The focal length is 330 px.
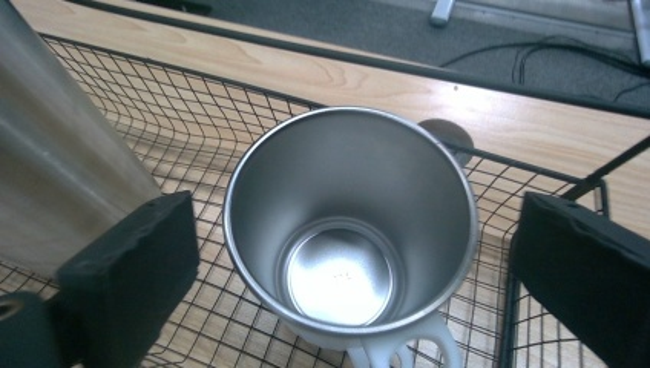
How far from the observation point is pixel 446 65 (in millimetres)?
1261

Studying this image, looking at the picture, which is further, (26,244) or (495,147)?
(495,147)

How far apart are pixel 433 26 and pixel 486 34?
0.712 ft

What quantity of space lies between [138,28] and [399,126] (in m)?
0.331

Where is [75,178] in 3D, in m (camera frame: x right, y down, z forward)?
(-0.116, -0.002, 0.155)

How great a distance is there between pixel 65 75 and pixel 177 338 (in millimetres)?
145

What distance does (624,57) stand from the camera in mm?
1273

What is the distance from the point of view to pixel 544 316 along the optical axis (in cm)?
18.8

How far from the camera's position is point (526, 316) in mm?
189

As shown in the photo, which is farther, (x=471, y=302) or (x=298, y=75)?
(x=298, y=75)

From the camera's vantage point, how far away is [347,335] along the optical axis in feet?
0.299

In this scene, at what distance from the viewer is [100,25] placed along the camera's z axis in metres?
0.343

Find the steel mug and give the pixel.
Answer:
(348, 230)

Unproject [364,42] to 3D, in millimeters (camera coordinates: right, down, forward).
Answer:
(158, -564, 1325)

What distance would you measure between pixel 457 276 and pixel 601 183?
0.323 ft

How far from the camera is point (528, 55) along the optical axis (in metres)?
1.288

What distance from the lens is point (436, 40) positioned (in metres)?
1.335

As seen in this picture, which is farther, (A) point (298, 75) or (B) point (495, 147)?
(A) point (298, 75)
